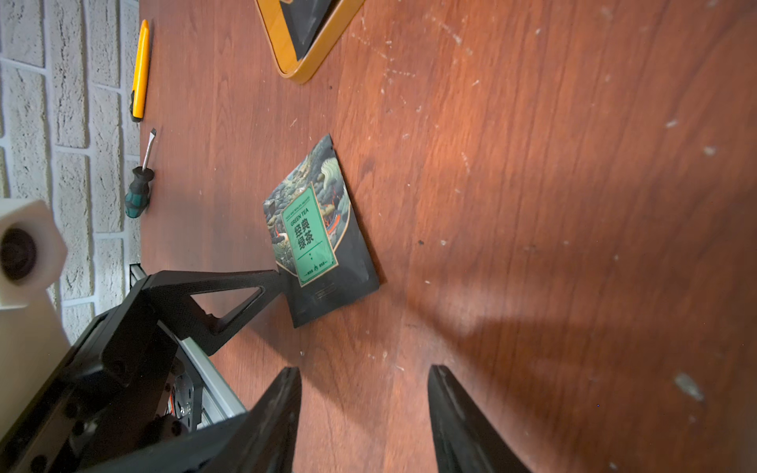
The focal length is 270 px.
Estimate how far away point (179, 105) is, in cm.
32.9
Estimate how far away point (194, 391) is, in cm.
29.0
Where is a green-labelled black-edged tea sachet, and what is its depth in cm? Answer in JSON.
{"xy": [321, 255], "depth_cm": 15.8}
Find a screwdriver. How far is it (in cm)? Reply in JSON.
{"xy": [138, 196], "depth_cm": 43.1}
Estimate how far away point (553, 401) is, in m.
0.088
